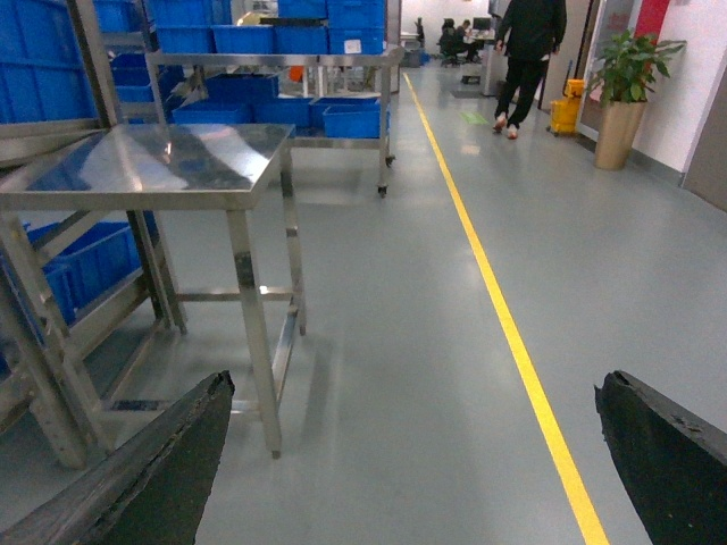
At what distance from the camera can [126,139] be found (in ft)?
3.97

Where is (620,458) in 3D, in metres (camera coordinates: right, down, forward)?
(0.051, 0.036, 0.092)

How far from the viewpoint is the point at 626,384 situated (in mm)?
95

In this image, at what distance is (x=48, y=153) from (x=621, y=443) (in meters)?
1.35

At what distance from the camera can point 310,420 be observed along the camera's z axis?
1.38 m

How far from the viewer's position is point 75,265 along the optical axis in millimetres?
1352

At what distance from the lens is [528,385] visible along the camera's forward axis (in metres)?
1.52

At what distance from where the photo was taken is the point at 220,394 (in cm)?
9.2

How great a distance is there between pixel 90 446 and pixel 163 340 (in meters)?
0.53

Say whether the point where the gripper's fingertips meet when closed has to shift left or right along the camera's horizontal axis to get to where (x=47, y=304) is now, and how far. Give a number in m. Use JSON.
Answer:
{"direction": "left", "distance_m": 0.718}

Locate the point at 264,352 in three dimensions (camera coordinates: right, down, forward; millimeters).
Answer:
(-247, 161, 1055)

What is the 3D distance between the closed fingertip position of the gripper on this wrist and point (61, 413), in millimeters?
1312

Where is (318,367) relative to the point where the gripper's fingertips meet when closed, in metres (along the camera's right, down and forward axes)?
(-0.191, 0.271, 1.486)

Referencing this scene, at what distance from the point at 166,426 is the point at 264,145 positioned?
115.4 centimetres

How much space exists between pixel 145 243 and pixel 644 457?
5.462 feet

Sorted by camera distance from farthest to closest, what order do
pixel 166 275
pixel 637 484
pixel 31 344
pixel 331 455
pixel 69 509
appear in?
pixel 166 275
pixel 331 455
pixel 31 344
pixel 637 484
pixel 69 509

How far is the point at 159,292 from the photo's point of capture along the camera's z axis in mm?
1651

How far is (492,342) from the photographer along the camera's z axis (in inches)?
67.76

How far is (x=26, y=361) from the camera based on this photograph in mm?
1010

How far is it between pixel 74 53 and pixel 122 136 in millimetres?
299

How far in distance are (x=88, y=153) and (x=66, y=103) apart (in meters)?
0.32

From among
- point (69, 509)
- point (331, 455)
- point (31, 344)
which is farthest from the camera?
point (331, 455)

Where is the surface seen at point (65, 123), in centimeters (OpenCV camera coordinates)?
(-82.2, -43.2, 121.8)

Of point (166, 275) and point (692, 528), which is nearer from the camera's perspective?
point (692, 528)

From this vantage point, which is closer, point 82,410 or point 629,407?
point 629,407

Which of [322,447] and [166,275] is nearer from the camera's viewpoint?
[322,447]

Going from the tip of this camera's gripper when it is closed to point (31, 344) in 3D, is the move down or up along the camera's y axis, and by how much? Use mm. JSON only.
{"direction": "down", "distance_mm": 114}
